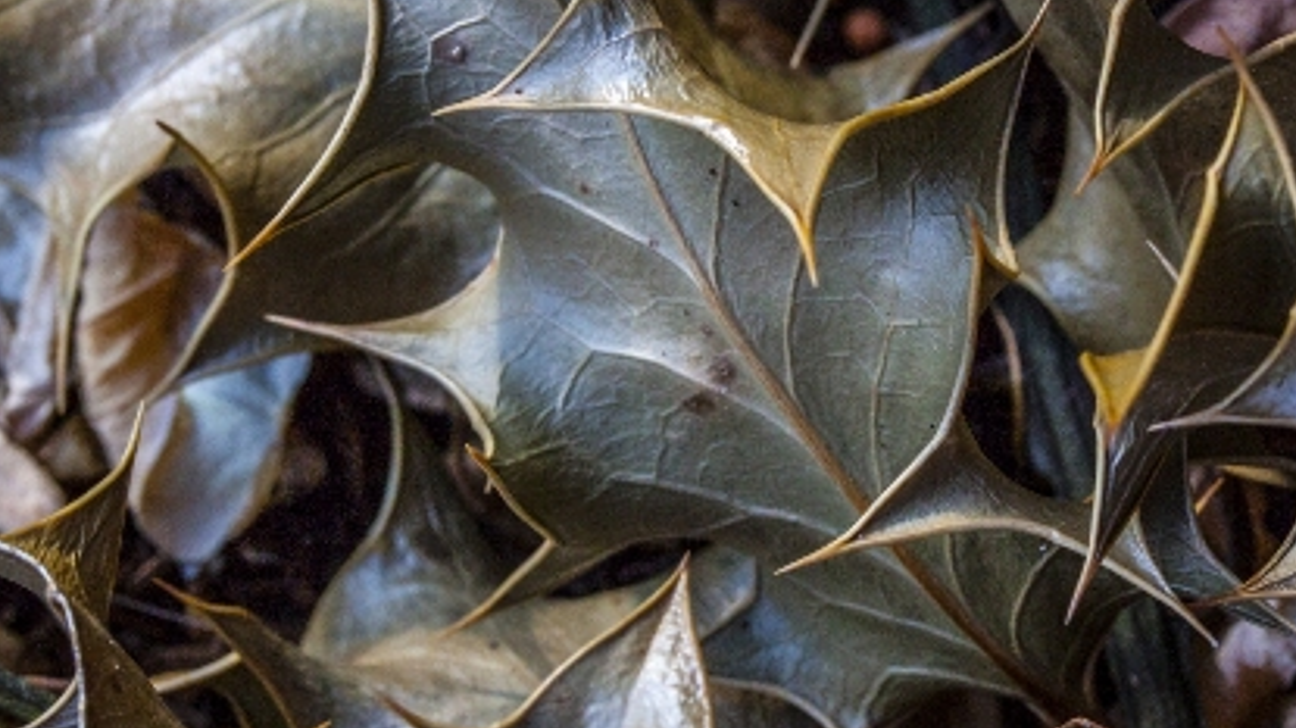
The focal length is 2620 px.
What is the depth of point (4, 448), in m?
0.210
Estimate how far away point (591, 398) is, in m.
0.169
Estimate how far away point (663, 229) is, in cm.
16.4
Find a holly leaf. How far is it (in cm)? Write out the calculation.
Location: (735, 364)
Edge pixels: (473, 57), (1047, 701)
Size in the image = sqrt((1047 - 473)^2 + (701 - 57)^2) = 863 px
True size ≈ 5.5 cm
Depth = focal length * true size / size in the image = 2620 * 5.5 / 863 = 16.7 cm
